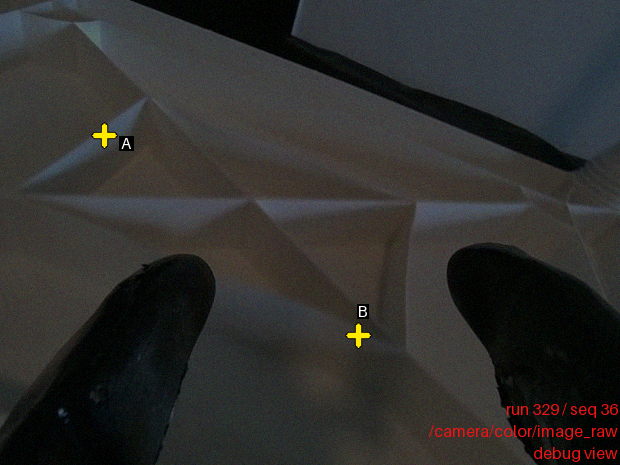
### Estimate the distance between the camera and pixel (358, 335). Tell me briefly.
Roughly 6.4 in.

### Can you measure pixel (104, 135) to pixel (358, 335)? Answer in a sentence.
I get 6.1 in.

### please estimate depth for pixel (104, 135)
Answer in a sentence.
Pixel (104, 135) sits about 8.1 in away.

